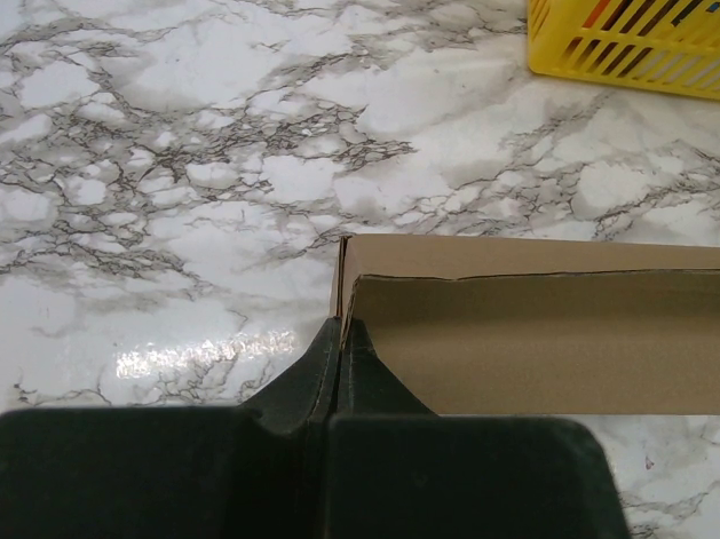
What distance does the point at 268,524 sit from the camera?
4.9 centimetres

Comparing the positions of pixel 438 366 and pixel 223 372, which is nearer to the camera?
pixel 438 366

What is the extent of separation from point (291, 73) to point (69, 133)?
182 millimetres

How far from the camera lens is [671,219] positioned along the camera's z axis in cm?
38.2

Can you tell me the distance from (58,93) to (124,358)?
22.2 cm

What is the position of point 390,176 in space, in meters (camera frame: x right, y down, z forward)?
(0.025, -0.076, 0.367)

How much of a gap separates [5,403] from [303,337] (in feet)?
0.671

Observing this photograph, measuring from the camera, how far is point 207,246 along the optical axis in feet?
1.113

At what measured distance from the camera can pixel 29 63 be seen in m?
0.363

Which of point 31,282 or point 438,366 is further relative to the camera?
point 31,282

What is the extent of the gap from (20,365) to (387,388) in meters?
0.327

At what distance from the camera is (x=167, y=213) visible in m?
0.343

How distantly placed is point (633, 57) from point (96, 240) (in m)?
0.446

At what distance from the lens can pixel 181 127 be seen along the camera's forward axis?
0.361m

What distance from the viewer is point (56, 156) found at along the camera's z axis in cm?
34.6

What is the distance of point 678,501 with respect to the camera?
324 millimetres

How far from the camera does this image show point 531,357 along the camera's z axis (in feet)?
0.511

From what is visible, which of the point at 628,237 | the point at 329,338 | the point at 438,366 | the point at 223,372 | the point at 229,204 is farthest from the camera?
the point at 628,237

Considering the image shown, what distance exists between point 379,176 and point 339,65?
109 mm

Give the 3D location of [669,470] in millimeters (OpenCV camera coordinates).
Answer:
(233, 152, 329)

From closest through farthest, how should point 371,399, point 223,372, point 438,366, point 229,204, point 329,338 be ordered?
point 371,399, point 329,338, point 438,366, point 223,372, point 229,204

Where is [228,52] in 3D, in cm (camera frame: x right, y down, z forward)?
(-11.2, -18.5, 38.2)

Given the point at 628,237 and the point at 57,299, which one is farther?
the point at 628,237
